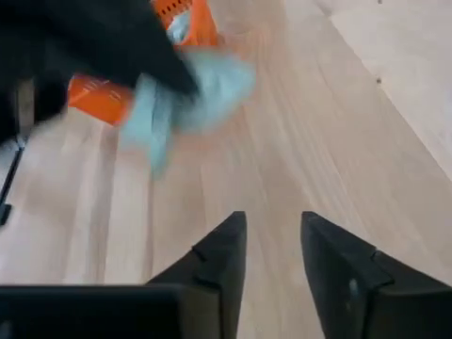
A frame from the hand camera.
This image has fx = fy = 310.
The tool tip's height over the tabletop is 2.6 in.
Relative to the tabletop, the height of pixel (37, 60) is 5.2 in.
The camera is 6.3 in above the tabletop.
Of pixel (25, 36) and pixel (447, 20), pixel (447, 20) is lower.
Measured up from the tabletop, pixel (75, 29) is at 5.2 in.
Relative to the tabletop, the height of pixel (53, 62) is 5.0 in.
